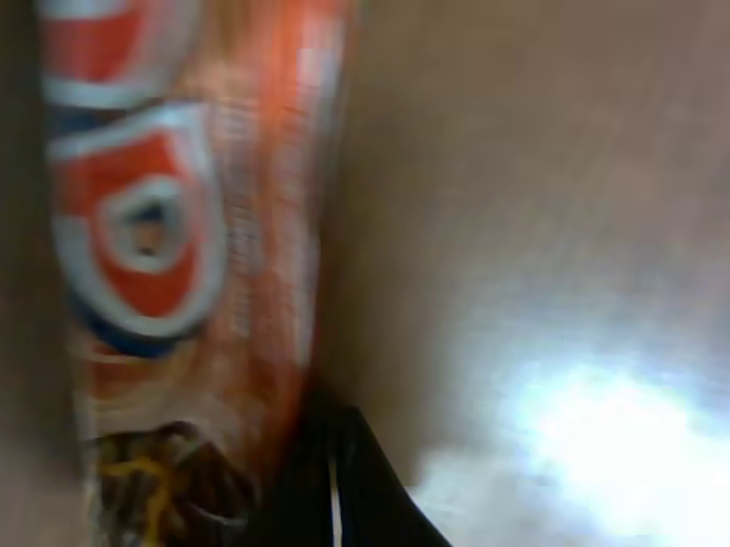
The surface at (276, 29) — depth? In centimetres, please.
7.6
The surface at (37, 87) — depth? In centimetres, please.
8.4
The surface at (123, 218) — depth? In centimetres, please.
7.8
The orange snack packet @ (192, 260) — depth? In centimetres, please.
8.1
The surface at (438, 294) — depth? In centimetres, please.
9.2
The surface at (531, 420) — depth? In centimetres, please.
9.7
